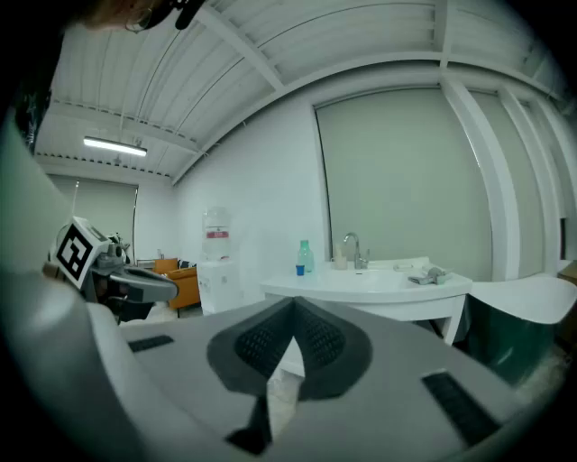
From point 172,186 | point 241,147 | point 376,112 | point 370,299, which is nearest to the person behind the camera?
point 370,299

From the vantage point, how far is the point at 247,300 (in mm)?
1524

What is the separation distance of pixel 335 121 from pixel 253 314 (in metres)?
1.726

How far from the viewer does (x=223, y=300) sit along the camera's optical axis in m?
1.016

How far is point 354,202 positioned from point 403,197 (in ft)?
1.352

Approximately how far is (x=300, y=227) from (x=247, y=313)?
112.6cm

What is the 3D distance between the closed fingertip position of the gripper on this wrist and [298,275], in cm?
86.0

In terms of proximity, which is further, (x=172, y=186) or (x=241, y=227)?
(x=172, y=186)

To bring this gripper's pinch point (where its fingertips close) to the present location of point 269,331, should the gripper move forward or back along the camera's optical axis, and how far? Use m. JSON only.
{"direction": "back", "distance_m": 0.032}

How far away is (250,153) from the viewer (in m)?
1.607

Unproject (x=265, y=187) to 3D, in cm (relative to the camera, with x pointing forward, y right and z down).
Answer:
(143.3, -28.2, -44.0)

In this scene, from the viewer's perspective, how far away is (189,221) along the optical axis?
249.0cm

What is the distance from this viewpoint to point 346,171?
1.146 meters

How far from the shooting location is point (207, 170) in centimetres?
221.0

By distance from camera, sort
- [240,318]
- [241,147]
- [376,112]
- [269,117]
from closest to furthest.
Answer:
[240,318] → [376,112] → [269,117] → [241,147]

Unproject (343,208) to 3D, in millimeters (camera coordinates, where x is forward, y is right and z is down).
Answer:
(1147, 464, -164)

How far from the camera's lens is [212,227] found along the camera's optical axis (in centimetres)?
109.3

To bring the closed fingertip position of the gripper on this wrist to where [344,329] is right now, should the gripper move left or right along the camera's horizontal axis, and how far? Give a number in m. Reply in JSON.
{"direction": "right", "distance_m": 0.035}

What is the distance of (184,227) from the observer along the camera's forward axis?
267.0 cm

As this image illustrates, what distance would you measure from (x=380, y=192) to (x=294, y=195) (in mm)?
753

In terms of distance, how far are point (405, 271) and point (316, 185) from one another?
92.8 cm

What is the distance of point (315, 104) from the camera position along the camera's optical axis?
1.294 metres

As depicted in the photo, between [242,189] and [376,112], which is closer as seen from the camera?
[376,112]

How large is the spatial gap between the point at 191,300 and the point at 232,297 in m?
1.212

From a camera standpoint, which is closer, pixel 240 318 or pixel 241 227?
pixel 240 318

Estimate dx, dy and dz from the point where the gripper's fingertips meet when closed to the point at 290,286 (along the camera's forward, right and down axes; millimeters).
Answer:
(546, 4, 245)

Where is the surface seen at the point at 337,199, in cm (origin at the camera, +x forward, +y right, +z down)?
(118.0, 41.9, -25.0)
